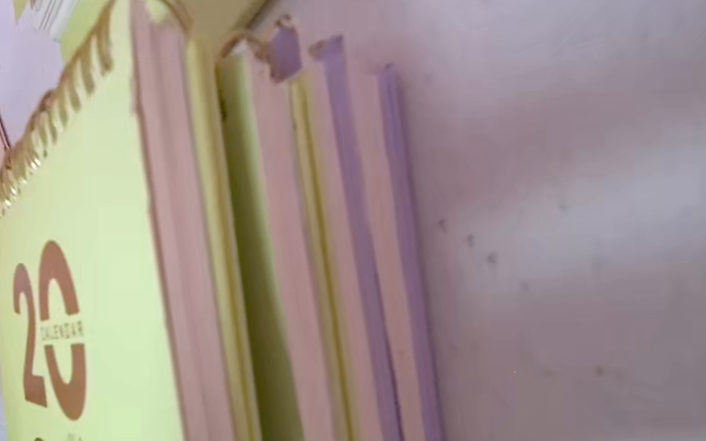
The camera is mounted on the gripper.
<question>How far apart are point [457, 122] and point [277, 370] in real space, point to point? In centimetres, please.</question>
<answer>5.3</answer>
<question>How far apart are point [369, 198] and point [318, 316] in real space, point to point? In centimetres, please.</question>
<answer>2.6</answer>
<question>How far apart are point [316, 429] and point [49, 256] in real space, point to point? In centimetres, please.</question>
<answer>7.2</answer>
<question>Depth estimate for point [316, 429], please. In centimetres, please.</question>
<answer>9.5</answer>
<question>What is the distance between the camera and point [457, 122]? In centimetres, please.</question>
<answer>12.0</answer>
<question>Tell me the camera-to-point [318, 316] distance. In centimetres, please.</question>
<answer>9.9</answer>
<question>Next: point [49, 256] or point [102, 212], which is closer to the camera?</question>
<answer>point [102, 212]</answer>
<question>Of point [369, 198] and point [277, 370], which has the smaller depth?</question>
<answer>point [277, 370]</answer>
